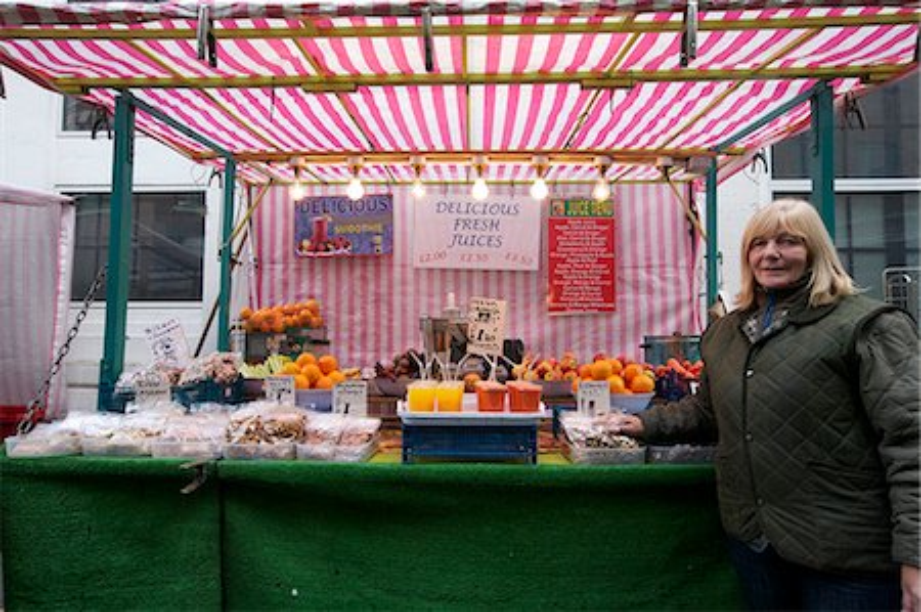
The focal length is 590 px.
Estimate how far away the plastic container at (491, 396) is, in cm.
264.5
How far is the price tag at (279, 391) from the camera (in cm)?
323.6
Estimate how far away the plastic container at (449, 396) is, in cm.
266.2
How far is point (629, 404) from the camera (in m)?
3.34
